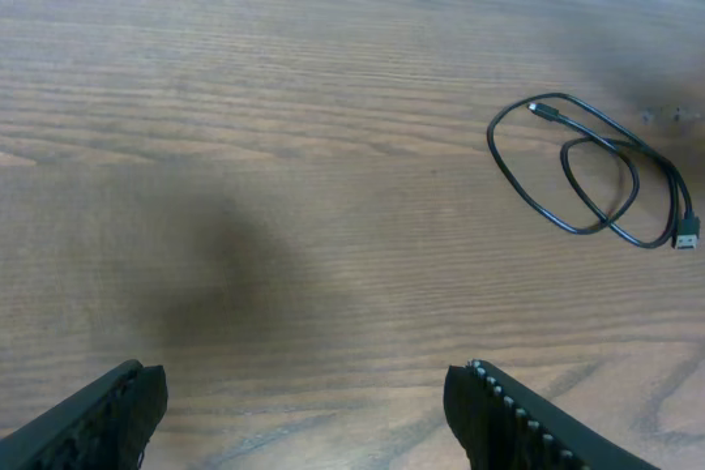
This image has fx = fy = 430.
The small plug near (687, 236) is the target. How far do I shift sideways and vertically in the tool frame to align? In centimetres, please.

Right by 32.1 centimeters / down by 8.5 centimeters

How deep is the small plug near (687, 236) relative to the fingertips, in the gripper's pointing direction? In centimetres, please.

24.9 centimeters

